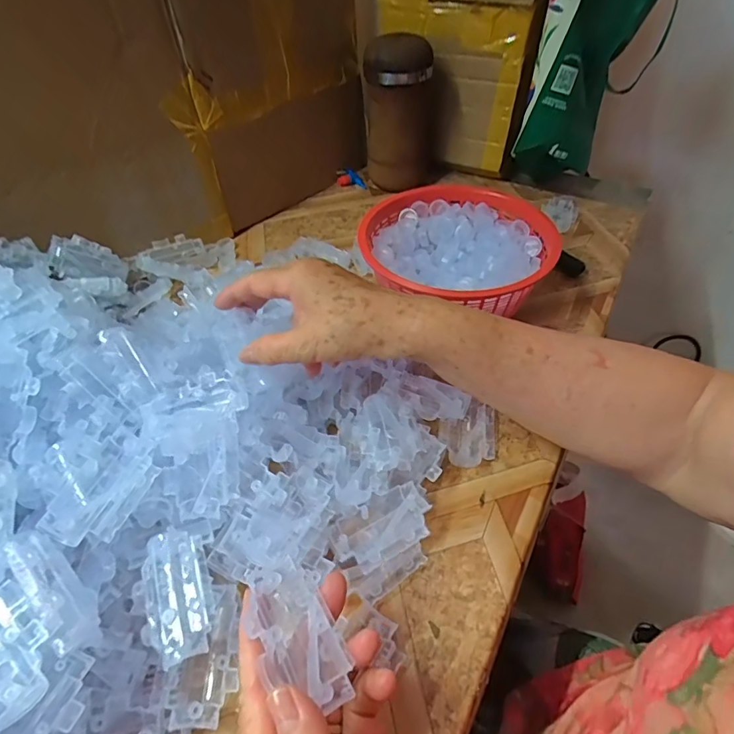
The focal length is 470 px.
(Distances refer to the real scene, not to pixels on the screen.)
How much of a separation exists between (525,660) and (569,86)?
0.629 metres

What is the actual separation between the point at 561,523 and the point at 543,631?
45.1cm

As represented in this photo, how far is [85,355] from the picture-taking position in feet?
1.050

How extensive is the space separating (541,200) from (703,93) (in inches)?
25.72

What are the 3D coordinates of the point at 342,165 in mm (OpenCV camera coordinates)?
(-37, -310, 727)

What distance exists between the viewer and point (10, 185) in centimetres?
42.4

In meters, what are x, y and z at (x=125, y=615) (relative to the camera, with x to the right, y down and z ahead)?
(-0.144, 0.148, 0.282)

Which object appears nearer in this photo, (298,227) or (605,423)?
(605,423)

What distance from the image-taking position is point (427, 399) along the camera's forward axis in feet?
1.300

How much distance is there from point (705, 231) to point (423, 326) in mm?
1206

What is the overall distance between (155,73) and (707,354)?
1551 millimetres

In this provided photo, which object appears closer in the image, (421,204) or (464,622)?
(464,622)

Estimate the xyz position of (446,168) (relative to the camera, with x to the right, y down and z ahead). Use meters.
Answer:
(0.125, -0.308, 0.734)

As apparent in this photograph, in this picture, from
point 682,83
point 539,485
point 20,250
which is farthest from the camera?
point 682,83

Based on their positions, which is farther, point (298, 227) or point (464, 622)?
point (298, 227)

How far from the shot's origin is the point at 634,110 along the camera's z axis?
1034mm

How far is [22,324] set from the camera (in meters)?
0.318

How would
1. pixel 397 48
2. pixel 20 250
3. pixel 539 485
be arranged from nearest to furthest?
pixel 539 485 < pixel 20 250 < pixel 397 48

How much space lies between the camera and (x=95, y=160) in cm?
46.4

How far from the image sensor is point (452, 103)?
659 mm

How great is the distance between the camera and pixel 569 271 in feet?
1.775

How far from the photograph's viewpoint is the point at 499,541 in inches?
12.92

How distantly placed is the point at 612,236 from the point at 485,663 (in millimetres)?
523
